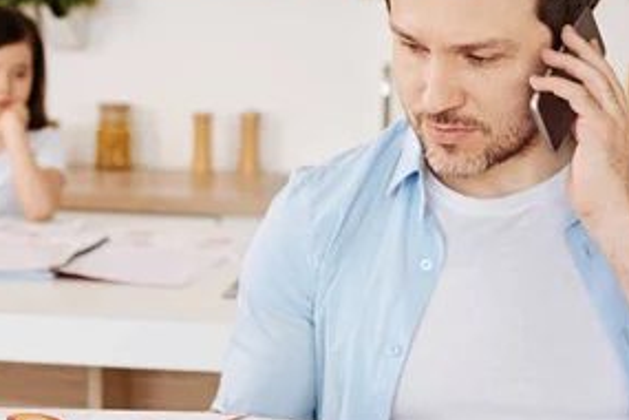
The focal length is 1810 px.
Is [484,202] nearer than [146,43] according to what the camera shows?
Yes

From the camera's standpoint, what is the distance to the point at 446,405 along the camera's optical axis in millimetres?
1687

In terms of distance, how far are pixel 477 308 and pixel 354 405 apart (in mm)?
148

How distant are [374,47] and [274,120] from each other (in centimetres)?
30

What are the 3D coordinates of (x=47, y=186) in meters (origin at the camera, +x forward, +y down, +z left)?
(3.48, -0.04, 0.51)

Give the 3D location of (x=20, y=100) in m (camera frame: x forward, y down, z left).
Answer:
(3.67, -0.22, 0.60)

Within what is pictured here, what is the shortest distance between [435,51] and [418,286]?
234 millimetres

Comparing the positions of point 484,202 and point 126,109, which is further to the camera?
point 126,109

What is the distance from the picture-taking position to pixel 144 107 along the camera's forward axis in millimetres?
4393

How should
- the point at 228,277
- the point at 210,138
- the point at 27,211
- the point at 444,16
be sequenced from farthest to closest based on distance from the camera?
1. the point at 210,138
2. the point at 27,211
3. the point at 228,277
4. the point at 444,16

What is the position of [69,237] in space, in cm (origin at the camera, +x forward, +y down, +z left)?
(287, 4, 39)

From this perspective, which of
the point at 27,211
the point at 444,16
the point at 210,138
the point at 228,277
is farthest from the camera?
the point at 210,138

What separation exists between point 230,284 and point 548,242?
2.97 feet

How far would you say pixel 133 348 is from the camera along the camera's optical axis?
2295 mm

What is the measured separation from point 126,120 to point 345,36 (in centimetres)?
56

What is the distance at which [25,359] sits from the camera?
90.8 inches

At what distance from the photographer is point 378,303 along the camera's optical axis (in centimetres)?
172

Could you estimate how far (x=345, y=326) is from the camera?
1734 millimetres

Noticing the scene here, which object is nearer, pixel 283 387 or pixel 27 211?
pixel 283 387

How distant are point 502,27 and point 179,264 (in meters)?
1.16

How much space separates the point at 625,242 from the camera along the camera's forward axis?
1.55 metres

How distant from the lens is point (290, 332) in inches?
69.0

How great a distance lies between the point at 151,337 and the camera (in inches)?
90.1
